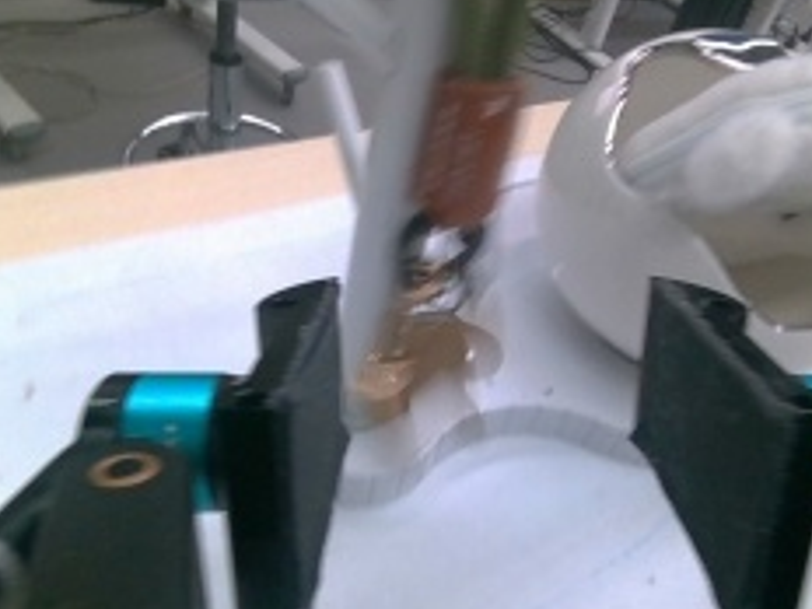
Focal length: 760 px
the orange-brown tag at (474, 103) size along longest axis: 34 millimetres
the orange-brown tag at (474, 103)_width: 18 millimetres
